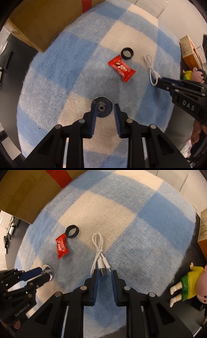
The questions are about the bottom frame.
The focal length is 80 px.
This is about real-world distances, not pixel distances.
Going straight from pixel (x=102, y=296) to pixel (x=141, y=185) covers 0.25 meters.
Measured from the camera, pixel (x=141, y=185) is 0.13 meters away.
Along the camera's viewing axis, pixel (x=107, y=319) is 0.13 meters out.
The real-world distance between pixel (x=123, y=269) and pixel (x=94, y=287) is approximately 0.06 meters.
